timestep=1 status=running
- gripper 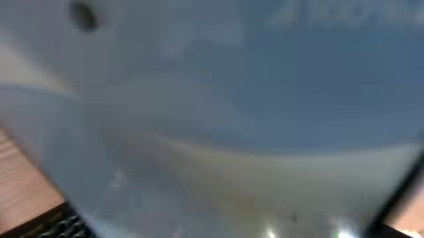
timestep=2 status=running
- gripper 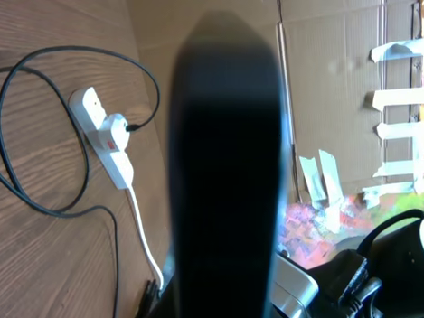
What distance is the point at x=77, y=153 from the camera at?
458 mm
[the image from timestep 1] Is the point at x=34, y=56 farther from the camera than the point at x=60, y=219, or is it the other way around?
the point at x=34, y=56
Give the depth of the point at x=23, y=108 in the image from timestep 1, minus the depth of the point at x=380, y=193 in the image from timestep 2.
-878 mm
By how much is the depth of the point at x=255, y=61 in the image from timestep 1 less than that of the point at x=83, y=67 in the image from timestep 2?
329 mm
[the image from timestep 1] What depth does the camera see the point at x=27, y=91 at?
168 mm
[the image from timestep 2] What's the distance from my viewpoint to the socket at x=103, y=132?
484 mm
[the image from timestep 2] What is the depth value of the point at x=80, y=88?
485 mm
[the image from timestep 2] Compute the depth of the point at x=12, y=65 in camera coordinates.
350 mm
